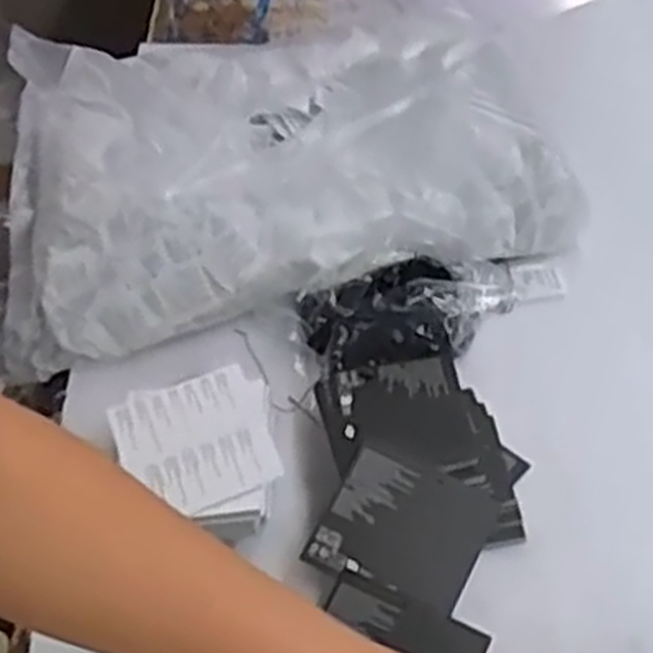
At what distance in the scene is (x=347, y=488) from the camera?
612 mm

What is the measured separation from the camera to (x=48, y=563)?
390 mm

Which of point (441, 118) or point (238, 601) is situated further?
point (441, 118)

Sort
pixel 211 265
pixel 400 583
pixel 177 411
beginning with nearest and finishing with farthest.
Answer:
pixel 400 583, pixel 177 411, pixel 211 265

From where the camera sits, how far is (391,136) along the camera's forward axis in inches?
31.75

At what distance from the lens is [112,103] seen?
829 millimetres

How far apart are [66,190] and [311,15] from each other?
17.68 inches

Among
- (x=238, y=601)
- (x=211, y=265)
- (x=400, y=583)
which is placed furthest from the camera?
(x=211, y=265)

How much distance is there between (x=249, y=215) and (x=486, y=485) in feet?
0.89

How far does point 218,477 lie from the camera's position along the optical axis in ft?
2.02

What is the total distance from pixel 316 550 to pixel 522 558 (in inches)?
5.35

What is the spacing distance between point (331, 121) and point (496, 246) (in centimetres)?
19.3

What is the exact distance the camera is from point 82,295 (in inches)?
29.52

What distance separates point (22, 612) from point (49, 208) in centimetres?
45.7

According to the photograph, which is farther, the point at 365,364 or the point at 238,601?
the point at 365,364

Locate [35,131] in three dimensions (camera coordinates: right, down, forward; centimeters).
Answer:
(-25.0, -17.0, 86.0)

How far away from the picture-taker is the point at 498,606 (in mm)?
599

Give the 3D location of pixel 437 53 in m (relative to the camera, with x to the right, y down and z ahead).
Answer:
(0.107, -0.264, 0.903)

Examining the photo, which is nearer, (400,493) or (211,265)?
(400,493)

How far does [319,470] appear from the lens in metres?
0.69

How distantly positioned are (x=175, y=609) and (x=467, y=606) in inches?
9.26

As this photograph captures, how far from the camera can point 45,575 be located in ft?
1.28

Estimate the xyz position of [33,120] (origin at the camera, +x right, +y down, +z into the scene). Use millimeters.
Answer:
(-255, -183, 874)
